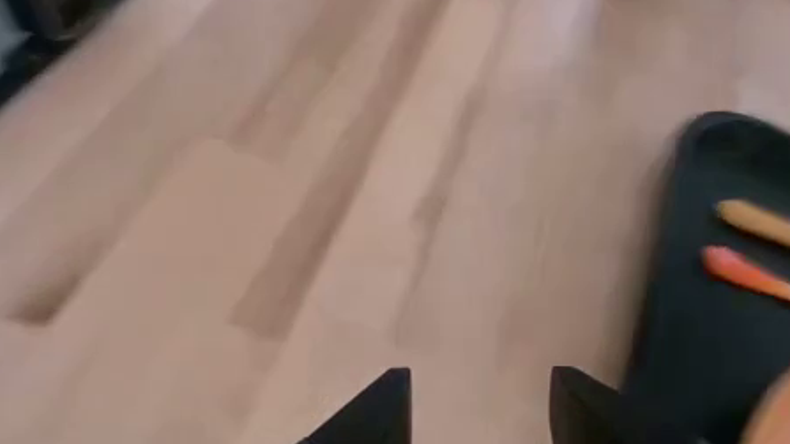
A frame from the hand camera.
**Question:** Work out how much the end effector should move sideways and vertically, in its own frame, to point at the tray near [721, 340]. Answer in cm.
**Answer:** Right: 15 centimetres and down: 8 centimetres.

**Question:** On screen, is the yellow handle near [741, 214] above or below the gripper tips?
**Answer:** Above.

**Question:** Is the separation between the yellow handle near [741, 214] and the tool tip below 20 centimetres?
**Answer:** No.

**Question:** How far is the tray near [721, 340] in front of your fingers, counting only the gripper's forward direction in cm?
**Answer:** Approx. 18 centimetres.

